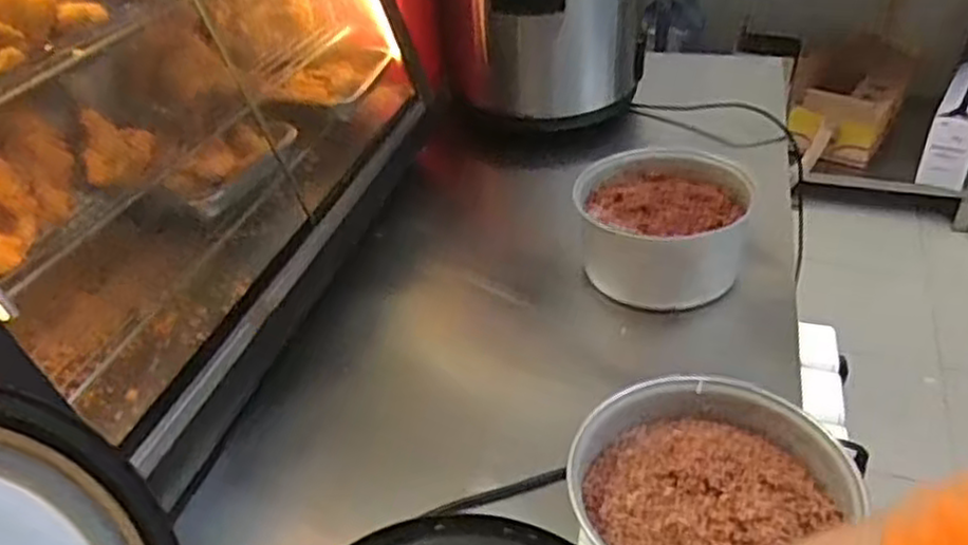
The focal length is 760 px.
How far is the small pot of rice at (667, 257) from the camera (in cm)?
106.6
